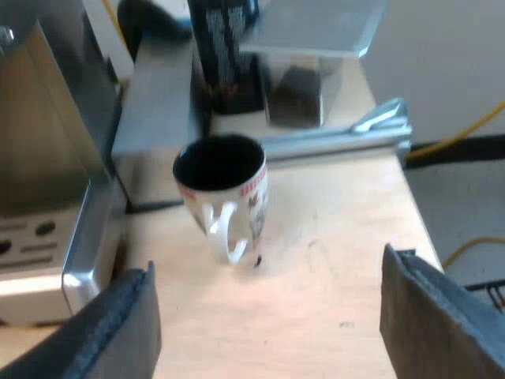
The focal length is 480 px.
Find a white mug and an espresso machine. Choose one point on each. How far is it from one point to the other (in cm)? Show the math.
White mug: at (219, 171), depth ≈ 46.1 cm
Espresso machine: at (64, 200), depth ≈ 47.2 cm
Gap in the image plane ≈ 15.4 cm
Depth gap = 47.2 − 46.1 = 1.1 cm
Total distance = √(gap in the image plane² + depth gap²) = √(15.4² + 1.1²) = 15.4 cm
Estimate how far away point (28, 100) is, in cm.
42.7
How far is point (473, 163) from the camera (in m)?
1.784
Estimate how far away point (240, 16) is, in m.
0.549
